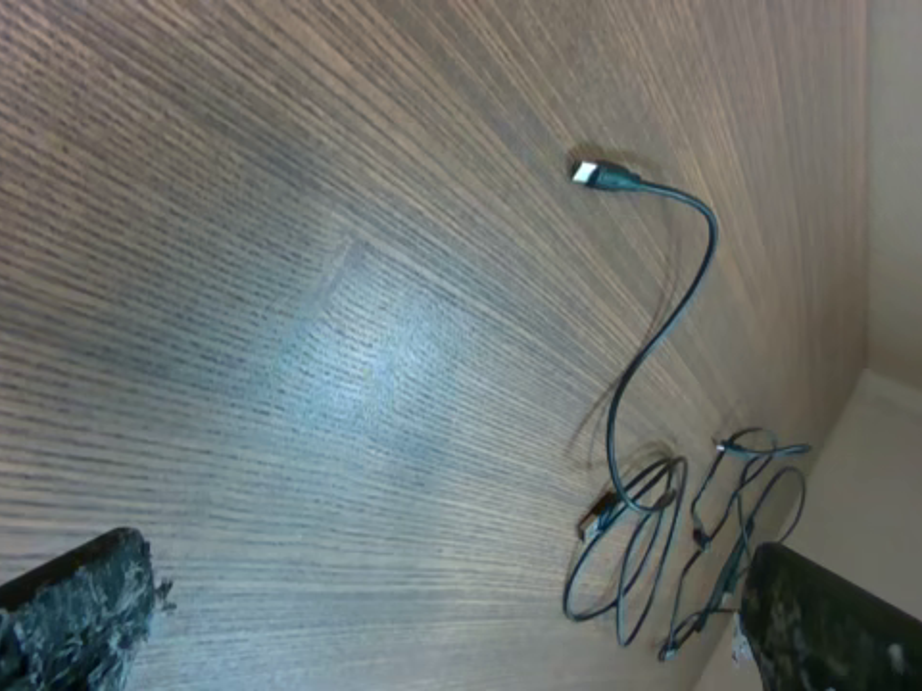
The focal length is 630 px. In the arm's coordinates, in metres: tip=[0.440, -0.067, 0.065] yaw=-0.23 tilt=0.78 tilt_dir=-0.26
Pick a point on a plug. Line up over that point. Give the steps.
Plug: pixel (588, 173)
Where the gripper would land: (215, 379)
Offset right in the image ≈ 0.141 m
Offset up in the image ≈ 0.028 m
Image right, in the arm's axes = (cos(yaw), sin(yaw)) = (cos(-0.23), sin(-0.23)) = (0.974, -0.228)
Image up, in the arm's axes = (-sin(yaw), cos(yaw)) = (0.228, 0.974)
Move = offset right * image right + offset up * image up = 0.141 * (0.974, -0.228) + 0.028 * (0.228, 0.974) = (0.144, -0.005) m
Goal = tip + move = (0.440, -0.067) + (0.144, -0.005) = (0.584, -0.072) m
Distance to move = sqrt(0.144^2 + (-0.005)^2) = 0.144 m
Lined up already (within 0.02 m)? 0.144 >= 0.02, so no
